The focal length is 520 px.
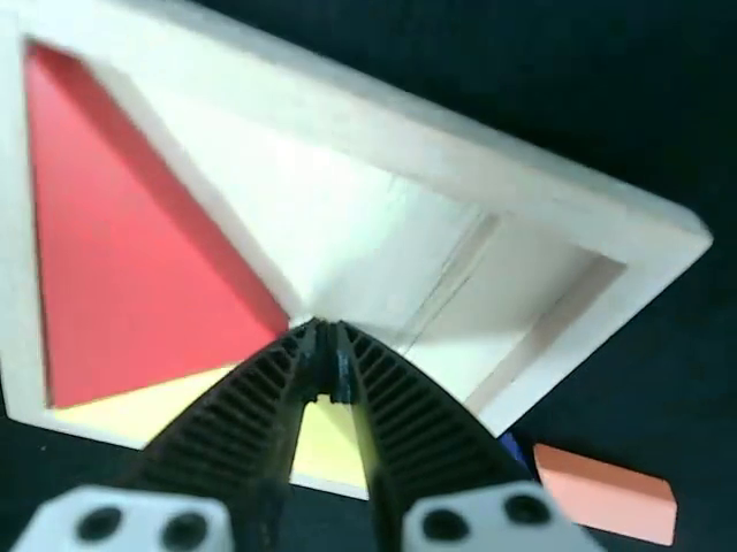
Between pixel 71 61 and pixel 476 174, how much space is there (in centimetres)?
6.5

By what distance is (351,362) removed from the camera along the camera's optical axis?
109 millimetres

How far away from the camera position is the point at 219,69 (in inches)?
3.02

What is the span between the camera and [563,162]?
0.286 feet

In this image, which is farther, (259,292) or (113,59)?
(259,292)

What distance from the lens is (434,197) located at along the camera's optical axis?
0.095 metres

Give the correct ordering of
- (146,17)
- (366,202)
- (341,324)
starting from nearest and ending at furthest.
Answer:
(146,17), (366,202), (341,324)

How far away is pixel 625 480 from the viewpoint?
157 millimetres

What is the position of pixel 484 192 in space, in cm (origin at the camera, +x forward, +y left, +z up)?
(8.7, -2.0, 1.3)

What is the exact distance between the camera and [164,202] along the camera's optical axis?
0.093 m

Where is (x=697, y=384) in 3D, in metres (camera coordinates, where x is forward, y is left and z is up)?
(0.131, -0.084, -0.029)

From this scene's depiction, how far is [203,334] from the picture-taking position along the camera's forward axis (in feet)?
0.382

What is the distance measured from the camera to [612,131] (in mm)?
86

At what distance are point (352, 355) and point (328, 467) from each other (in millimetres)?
63

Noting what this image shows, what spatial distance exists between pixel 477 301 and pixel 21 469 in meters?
0.167

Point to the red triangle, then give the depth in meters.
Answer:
(128, 265), 0.102 meters

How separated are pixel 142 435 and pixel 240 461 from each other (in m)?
0.078

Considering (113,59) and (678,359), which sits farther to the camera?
(678,359)
